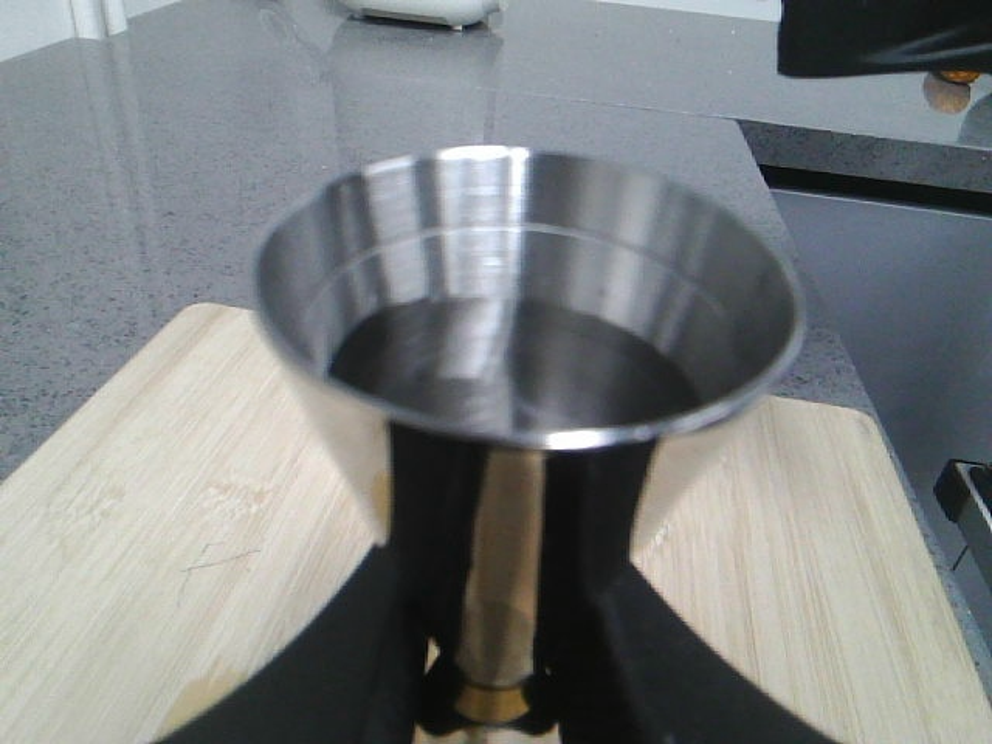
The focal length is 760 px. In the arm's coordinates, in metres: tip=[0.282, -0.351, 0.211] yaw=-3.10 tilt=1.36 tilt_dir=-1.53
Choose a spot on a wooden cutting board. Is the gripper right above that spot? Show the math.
Wooden cutting board: at (180, 527)
Spot straight below the gripper: (494, 558)
Offset right in the image ≈ -0.085 m
Offset up in the image ≈ 0.077 m
Image right, in the arm's axes = (cos(yaw), sin(yaw)) = (cos(-3.10), sin(-3.10)) = (-0.999, -0.042)
Image up, in the arm's axes = (-sin(yaw), cos(yaw)) = (0.042, -0.999)
Move = offset right × image right + offset up × image up = -0.085 × (-0.999, -0.042) + 0.077 × (0.042, -0.999) = (0.088, -0.073) m
Target = tip + move = (0.282, -0.351) + (0.088, -0.073) = (0.370, -0.424) m
Length of the move = √(0.088² + (-0.073)²) = 0.114 m
Lined up (within 0.02 m)? 0.114 ≥ 0.02, so no
